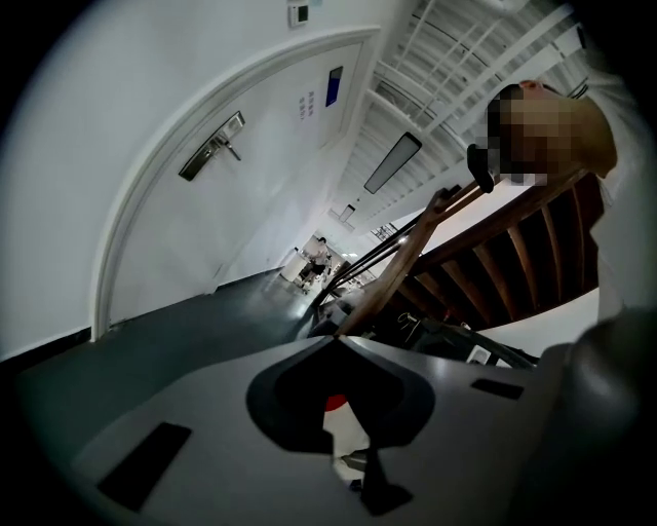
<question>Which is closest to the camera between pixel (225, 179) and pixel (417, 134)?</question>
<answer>pixel (225, 179)</answer>
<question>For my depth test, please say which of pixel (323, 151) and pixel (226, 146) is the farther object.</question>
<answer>pixel (323, 151)</answer>
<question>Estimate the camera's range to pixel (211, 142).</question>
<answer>15.6 in</answer>
